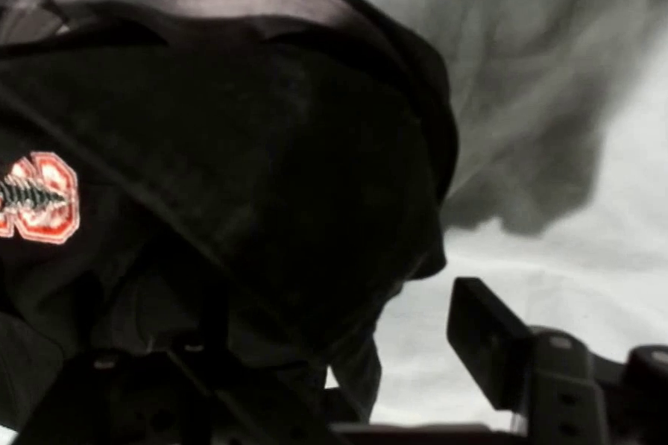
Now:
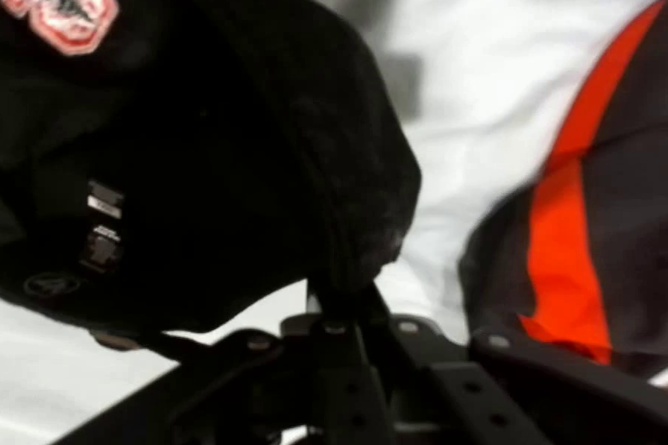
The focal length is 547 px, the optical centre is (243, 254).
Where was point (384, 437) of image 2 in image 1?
on the gripper
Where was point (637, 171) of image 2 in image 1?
out of view
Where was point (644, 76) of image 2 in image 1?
out of view
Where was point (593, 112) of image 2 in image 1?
out of view
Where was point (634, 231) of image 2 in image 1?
out of view
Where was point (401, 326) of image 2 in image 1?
on the gripper
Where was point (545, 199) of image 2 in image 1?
out of view
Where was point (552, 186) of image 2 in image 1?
out of view
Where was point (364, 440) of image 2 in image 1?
on the gripper
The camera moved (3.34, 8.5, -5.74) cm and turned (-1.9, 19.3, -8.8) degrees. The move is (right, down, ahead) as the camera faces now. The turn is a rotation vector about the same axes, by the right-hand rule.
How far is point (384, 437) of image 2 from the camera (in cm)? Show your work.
Match in image 1: it moves with the camera, so can't triangulate
Depth by eye ≈ 8.6 cm
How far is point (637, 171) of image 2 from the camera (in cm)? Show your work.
Match in image 1: out of view, so can't triangulate
Depth by eye ≈ 28.8 cm
